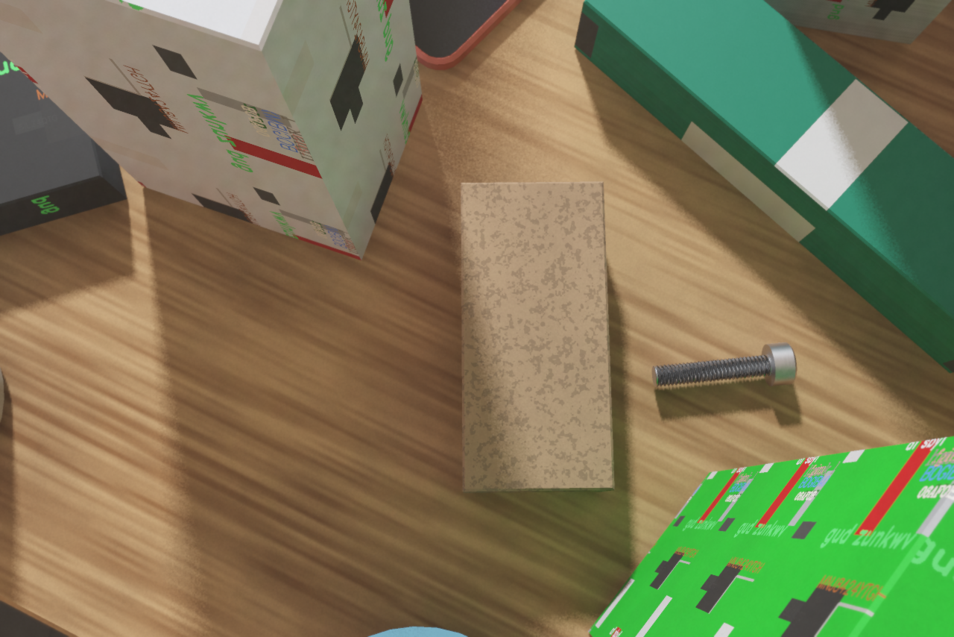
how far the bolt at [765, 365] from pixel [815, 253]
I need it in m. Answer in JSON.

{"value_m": 0.049}

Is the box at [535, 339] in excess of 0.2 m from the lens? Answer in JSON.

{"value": true}

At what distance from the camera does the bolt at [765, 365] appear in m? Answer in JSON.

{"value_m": 0.339}

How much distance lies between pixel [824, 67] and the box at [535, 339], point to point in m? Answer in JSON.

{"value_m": 0.141}

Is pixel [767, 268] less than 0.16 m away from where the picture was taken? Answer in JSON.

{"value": false}

